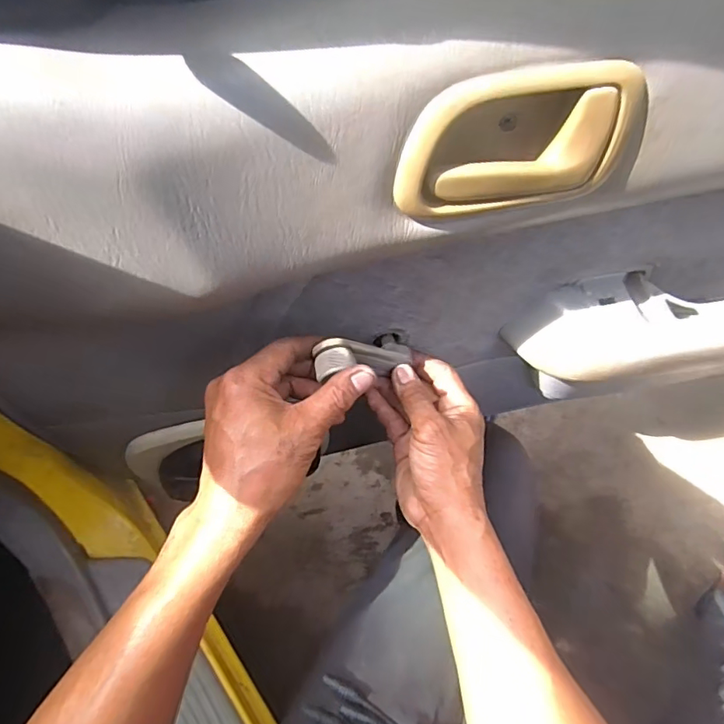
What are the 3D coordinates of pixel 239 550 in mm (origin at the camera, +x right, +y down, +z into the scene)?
(-73, 112, 306)

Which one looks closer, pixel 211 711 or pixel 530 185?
pixel 530 185

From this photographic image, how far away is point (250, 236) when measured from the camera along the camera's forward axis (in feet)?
0.85

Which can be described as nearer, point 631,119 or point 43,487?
point 631,119

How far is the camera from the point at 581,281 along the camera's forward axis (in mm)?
440

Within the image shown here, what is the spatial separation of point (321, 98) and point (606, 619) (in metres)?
0.93

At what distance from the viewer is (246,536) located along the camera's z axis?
30.9cm

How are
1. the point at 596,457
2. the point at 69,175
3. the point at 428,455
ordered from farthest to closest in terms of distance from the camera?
the point at 596,457 → the point at 428,455 → the point at 69,175

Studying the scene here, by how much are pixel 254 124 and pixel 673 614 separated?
38.45 inches

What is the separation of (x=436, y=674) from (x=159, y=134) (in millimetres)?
420

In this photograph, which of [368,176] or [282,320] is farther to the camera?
[282,320]

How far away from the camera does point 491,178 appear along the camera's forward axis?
264 mm

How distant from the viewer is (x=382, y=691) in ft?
1.28

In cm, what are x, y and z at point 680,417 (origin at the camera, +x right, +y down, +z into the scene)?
(61.8, 10.9, 100.4)

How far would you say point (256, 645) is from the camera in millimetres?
820

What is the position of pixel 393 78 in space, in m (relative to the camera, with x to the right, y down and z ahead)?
(0.014, -0.123, 0.223)

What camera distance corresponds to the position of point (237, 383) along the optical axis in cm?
32.3

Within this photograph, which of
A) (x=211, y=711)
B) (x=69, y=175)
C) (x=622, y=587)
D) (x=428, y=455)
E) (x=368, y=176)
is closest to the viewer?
(x=69, y=175)

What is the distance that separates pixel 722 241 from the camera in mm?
425

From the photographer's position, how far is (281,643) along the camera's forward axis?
824 millimetres

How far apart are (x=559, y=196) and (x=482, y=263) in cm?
10.0

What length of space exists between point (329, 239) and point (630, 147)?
0.17m

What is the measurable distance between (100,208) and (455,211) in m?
0.17
